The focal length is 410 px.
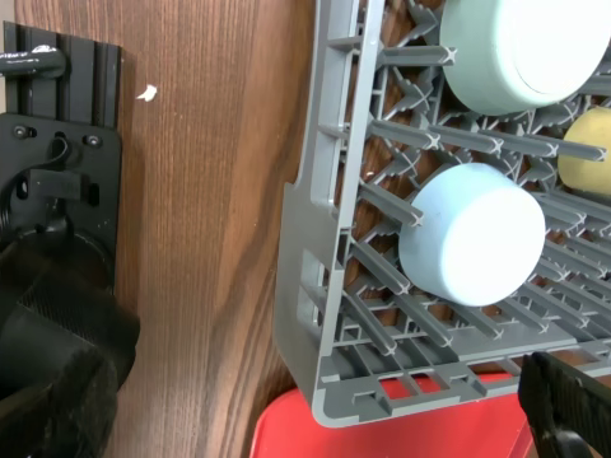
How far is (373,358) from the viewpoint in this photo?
0.383 m

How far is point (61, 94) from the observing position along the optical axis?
0.849 ft

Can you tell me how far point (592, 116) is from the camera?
352 mm

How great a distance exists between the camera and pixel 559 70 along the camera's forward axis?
0.261 meters

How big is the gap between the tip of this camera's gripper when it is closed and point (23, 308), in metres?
0.137

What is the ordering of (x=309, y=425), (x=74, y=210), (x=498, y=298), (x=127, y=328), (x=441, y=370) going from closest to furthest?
(x=127, y=328) < (x=74, y=210) < (x=498, y=298) < (x=441, y=370) < (x=309, y=425)

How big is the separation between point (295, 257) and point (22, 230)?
18.1 cm

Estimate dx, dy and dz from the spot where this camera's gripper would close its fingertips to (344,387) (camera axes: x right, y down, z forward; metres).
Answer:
(0.030, 0.098, 0.247)

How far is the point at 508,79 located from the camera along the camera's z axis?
25.7 cm

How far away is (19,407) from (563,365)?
0.100 m

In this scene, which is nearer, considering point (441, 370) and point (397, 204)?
point (397, 204)

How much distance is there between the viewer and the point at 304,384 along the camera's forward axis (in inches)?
12.03

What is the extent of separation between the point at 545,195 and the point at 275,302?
283 millimetres

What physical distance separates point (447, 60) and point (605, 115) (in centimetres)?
20.5

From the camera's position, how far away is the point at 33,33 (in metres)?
0.243

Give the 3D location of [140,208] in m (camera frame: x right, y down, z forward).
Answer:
(-0.123, -0.016, 0.312)

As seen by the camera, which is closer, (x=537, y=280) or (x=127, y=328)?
(x=127, y=328)

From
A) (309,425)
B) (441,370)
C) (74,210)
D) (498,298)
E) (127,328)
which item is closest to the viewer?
(127,328)

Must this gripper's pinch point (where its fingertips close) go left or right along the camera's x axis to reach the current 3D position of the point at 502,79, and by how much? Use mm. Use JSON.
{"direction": "right", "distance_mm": 124}

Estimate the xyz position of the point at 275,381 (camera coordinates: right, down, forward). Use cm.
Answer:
(-2.9, 14.9, 40.5)

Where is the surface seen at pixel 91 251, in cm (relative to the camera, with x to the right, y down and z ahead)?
(-14.2, 1.5, 27.7)

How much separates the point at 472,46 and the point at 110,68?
229mm

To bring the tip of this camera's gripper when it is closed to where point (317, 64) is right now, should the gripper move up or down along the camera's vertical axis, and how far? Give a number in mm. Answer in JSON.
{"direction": "up", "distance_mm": 142}

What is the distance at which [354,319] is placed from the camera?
1.269ft

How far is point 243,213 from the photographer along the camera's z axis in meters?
0.337

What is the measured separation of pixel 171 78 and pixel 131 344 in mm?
183

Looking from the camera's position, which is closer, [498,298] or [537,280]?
[498,298]
